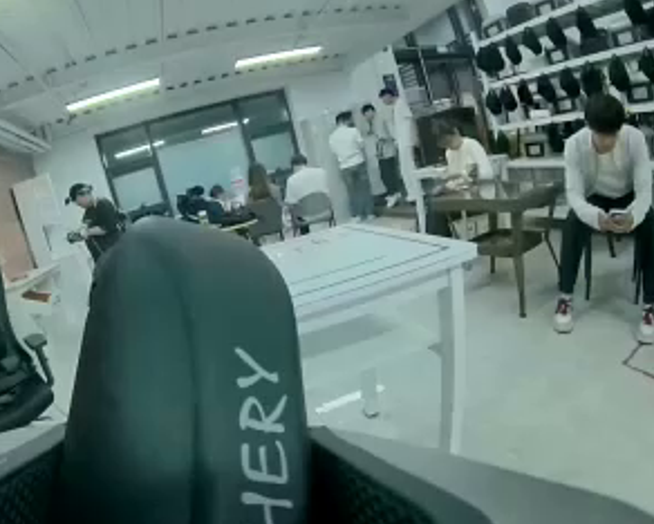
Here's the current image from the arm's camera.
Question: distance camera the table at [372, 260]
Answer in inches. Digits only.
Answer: 31.3

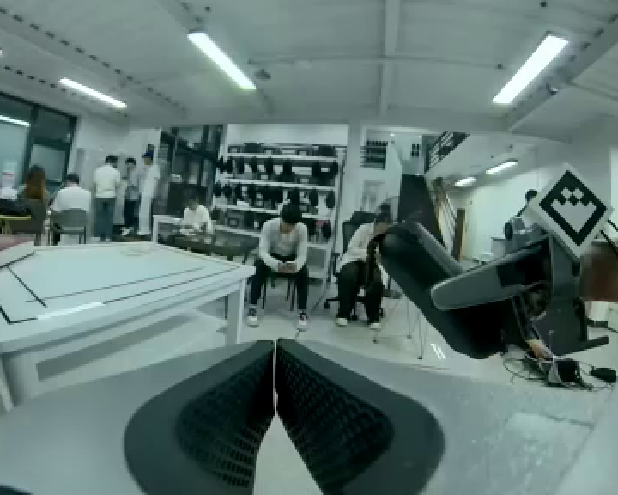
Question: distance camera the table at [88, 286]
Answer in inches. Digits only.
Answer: 18.2

